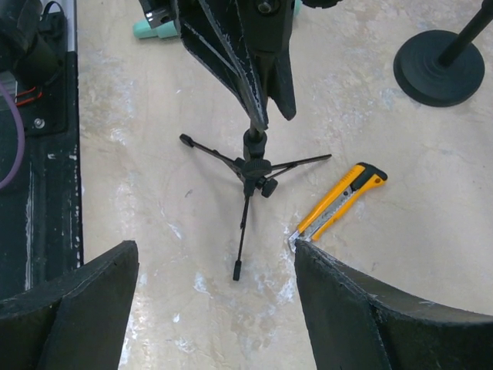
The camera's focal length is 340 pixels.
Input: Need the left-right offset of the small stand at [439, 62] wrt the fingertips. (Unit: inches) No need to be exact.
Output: 11 in right.
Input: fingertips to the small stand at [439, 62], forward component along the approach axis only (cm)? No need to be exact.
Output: 33 cm.
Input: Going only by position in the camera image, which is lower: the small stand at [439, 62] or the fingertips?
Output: The fingertips.
